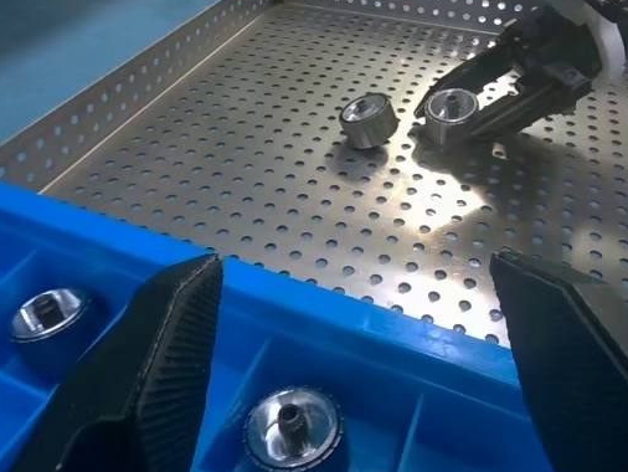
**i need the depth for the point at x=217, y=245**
27cm.

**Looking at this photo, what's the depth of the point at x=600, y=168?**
32cm.

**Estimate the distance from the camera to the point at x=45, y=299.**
20cm.

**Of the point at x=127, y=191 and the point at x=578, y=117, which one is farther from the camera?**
The point at x=578, y=117.

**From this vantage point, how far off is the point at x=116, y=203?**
30cm.

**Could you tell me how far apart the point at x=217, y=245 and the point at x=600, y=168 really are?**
25cm.

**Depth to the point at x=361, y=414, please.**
18cm.

